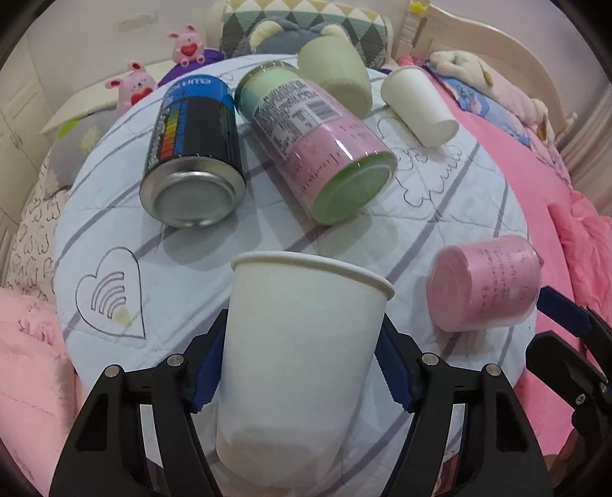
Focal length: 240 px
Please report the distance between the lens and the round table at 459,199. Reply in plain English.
About 19.6 cm from the camera.
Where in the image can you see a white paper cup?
298,344
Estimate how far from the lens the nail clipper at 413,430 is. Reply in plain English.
I don't see the nail clipper anywhere in the frame.
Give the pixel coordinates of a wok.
This photo doesn't show any wok.
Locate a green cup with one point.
337,77
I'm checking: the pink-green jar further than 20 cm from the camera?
no
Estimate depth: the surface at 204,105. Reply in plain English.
Depth: 12.2 cm.
